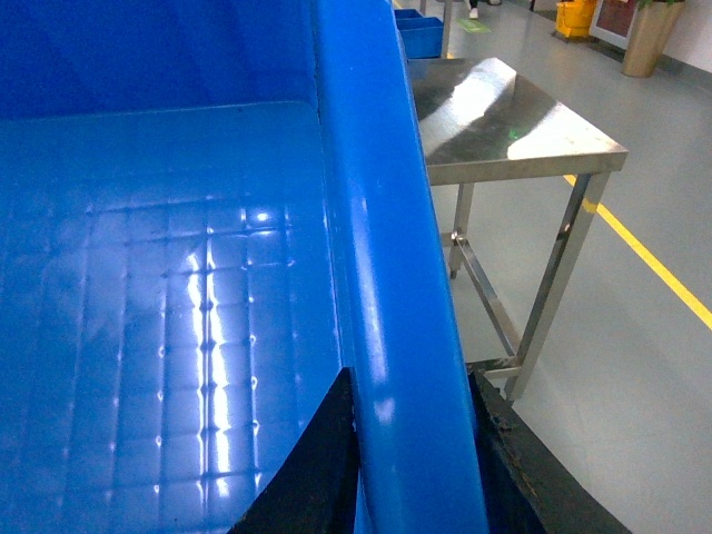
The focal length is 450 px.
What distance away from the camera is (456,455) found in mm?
68

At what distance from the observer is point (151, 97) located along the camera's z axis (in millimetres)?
262

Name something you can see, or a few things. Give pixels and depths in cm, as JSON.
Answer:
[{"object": "box", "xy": [168, 279], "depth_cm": 23.6}, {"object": "steel table", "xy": [501, 122], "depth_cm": 86.5}]

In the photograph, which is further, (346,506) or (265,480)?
(265,480)

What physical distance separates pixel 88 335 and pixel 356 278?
0.21 m

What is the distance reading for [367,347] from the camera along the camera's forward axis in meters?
0.07

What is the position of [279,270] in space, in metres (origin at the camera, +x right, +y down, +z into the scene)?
(-0.045, -0.004, 0.241)

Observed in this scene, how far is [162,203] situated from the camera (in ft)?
0.81

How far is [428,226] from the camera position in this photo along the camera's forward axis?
0.257 feet

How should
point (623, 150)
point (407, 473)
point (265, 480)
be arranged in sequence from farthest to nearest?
1. point (623, 150)
2. point (265, 480)
3. point (407, 473)

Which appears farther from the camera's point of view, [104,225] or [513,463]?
[104,225]

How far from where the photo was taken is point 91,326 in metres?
0.23

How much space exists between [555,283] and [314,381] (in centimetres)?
82.0

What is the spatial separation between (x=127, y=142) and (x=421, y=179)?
0.795ft

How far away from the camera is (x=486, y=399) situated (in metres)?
0.08

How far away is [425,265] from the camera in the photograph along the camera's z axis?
7.6 cm

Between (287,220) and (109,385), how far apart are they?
122mm

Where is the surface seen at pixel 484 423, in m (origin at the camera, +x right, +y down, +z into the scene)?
(0.022, 0.026, 0.081)
